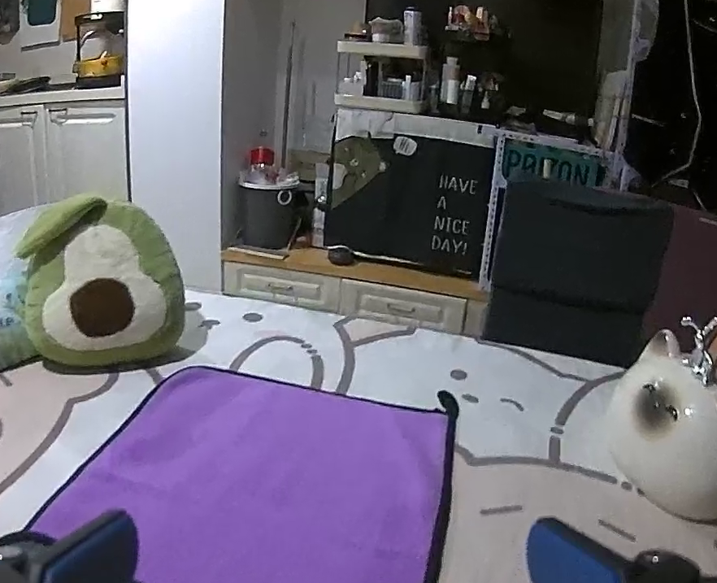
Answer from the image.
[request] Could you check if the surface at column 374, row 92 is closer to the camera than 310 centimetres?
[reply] yes
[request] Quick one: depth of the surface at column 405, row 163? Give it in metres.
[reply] 2.222 metres
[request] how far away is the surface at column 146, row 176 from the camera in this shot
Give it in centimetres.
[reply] 238.0 centimetres
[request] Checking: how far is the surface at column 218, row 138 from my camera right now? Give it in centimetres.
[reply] 225.4 centimetres
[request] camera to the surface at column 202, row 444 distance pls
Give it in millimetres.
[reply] 497 millimetres
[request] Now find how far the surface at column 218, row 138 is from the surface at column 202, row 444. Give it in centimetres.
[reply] 194.4 centimetres
